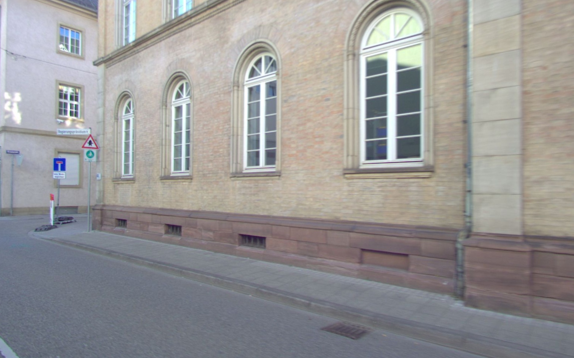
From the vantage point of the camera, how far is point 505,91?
4728 mm

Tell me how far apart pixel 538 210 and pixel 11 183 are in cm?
2506

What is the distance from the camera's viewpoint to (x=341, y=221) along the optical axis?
21.6 ft

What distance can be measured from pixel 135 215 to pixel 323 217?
6922 millimetres

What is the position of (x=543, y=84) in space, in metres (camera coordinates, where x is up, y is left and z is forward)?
(1.10, -3.06, 4.57)

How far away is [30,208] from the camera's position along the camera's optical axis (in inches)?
863

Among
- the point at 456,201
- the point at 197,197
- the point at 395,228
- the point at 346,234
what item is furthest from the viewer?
the point at 197,197

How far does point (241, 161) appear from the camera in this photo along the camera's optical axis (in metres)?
8.56

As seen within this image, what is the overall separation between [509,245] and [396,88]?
2950mm

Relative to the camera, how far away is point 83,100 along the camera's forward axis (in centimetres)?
2434

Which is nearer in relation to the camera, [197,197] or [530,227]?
[530,227]

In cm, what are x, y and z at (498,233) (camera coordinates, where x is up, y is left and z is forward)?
(-66, -261, 468)

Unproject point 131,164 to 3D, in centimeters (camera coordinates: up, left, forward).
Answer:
(47, 510, 1220)

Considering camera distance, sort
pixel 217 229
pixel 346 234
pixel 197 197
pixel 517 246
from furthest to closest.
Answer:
1. pixel 197 197
2. pixel 217 229
3. pixel 346 234
4. pixel 517 246

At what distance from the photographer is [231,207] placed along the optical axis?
8.55m

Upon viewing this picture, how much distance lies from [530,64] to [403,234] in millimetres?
2723

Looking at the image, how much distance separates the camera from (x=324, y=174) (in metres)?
6.90

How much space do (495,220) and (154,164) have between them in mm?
8866

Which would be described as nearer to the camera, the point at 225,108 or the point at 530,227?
the point at 530,227

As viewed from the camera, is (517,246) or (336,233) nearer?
(517,246)

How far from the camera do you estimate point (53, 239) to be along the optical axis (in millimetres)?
11473

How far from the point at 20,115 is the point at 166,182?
17064 millimetres

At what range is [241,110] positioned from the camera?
8594 millimetres
